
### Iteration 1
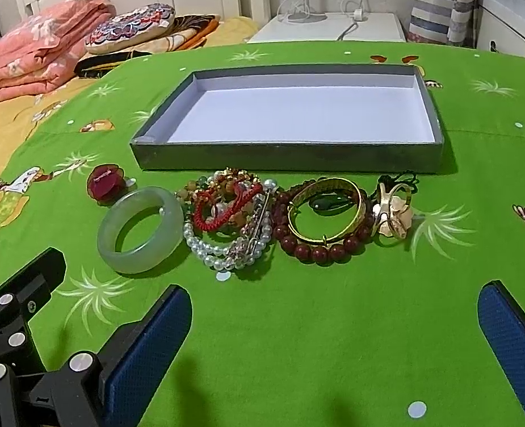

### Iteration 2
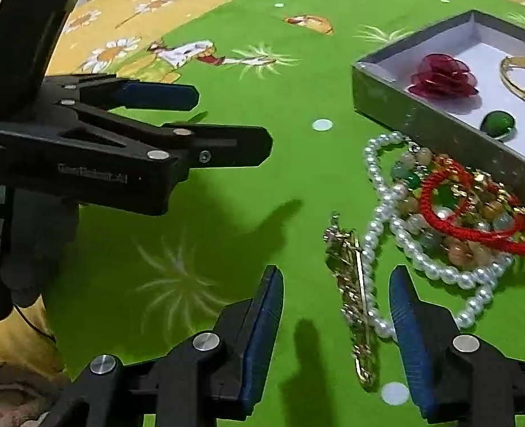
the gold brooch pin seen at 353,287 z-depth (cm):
14.1
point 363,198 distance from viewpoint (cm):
17.3
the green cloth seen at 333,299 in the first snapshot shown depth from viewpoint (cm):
21.3
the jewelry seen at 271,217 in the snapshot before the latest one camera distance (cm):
26.1
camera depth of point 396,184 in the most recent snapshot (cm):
15.9
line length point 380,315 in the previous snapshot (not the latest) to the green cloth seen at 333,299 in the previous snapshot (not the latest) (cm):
3.1
